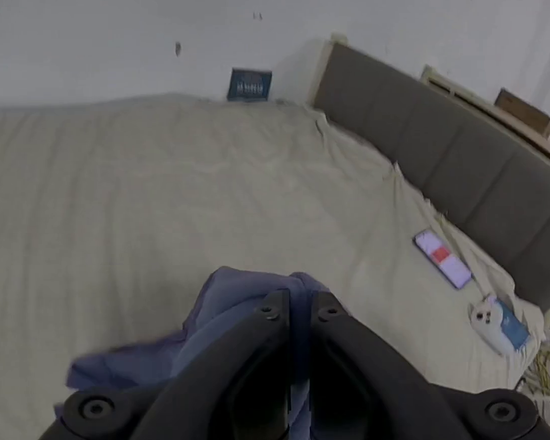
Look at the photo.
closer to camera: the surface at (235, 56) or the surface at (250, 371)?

The surface at (250, 371) is in front.

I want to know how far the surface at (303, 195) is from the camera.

The depth is 0.651 m.

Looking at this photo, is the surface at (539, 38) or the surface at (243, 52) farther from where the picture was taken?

The surface at (539, 38), I'd say.

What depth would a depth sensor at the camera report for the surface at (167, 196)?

About 0.550 m from the camera.

